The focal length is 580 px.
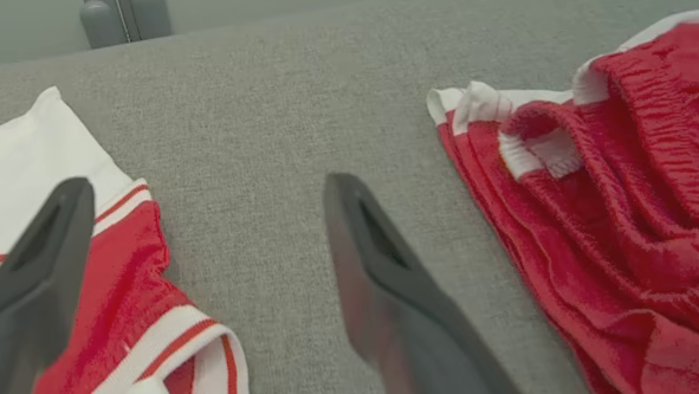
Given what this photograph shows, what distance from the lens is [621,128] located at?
0.850 feet

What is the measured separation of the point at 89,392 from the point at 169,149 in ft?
0.41

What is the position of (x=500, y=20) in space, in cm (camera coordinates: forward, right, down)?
(36.1, 8.5, -10.2)

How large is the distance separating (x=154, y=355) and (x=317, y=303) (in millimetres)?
64

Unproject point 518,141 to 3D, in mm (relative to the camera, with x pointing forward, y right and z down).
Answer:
(258, 65, -23)

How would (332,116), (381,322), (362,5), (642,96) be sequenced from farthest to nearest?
(362,5)
(332,116)
(642,96)
(381,322)

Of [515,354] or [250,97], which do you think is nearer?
[515,354]

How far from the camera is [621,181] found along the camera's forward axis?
0.24 m

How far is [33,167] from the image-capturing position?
10.12 inches

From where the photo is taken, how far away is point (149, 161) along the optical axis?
0.27 metres

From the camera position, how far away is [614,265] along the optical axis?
225 mm

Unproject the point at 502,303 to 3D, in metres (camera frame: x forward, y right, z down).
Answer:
(0.233, 0.052, 0.037)

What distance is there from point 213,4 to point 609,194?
1.730ft

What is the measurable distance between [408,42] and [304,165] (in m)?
0.12

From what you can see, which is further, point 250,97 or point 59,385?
point 250,97

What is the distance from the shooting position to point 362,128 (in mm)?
291

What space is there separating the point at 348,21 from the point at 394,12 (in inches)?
1.18

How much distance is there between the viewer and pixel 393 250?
9.3 centimetres

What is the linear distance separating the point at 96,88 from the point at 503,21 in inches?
9.34

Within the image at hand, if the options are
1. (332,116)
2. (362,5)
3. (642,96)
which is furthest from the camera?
(362,5)

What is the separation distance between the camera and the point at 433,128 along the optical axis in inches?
11.52

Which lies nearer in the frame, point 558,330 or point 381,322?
point 381,322

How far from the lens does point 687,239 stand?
0.675ft
